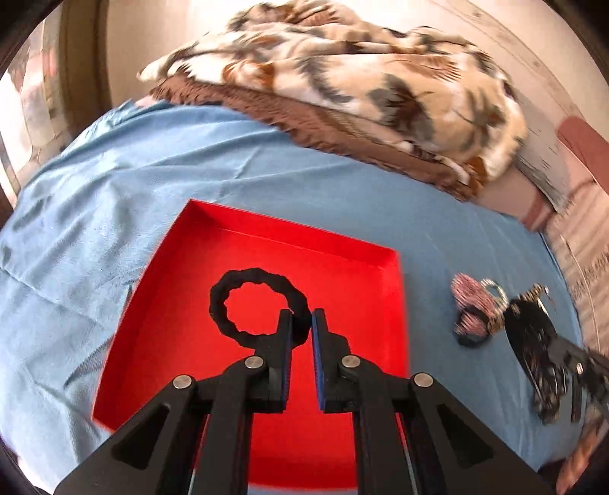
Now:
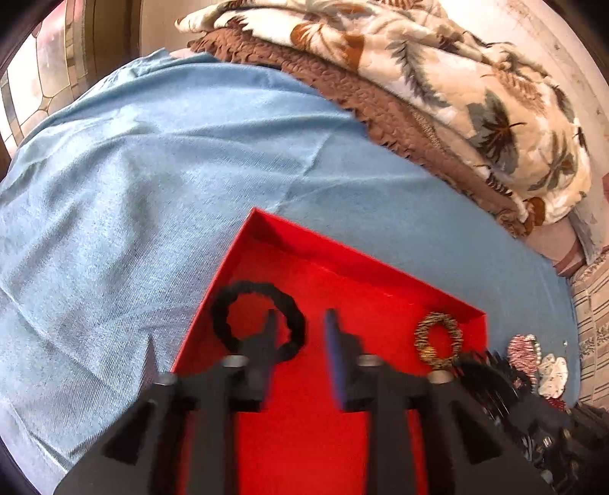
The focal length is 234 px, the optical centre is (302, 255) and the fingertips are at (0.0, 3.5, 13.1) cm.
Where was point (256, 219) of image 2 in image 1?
[193, 207]
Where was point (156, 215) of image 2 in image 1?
[136, 218]
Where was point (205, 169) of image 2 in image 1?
[166, 186]
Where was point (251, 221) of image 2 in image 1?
[188, 209]
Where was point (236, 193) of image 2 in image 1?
[186, 198]
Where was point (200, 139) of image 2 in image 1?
[162, 167]
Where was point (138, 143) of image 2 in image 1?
[120, 175]
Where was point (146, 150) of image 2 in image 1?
[126, 179]
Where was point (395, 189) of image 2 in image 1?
[312, 176]
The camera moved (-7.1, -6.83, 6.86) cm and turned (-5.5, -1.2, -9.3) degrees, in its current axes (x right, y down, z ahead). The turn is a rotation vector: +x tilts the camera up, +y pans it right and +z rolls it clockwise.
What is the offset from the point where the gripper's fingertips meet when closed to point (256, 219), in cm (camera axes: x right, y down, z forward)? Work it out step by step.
Same point in image 1: (193, 207)
Lens distortion: too large to triangulate
Estimated depth ≈ 15.9 cm
Right of the camera = (x - centre x) · depth / focal length = (256 - 302) · 15.9 / 234 = -3.1 cm
Down from the camera = (y - centre y) · depth / focal length = (219 - 255) · 15.9 / 234 = -2.4 cm
From the fingertips = (right, down, depth) - fingertips = (-3.1, -2.4, 15.9) - (0.0, 3.5, 13.1) = (-3.1, -5.9, 2.8) cm
Between the fingers? no
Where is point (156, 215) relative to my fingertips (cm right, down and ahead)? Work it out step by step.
Same point in image 1: (136, 218)
Lens distortion: too large to triangulate
Estimated depth ≈ 16.6 cm
Right of the camera ≈ -12.2 cm
Down from the camera ≈ -3.3 cm
From the fingertips = (right, down, depth) - fingertips = (-12.2, -3.3, 16.6) - (0.0, 3.5, 13.1) = (-12.2, -6.8, 3.5) cm
Between the fingers? no
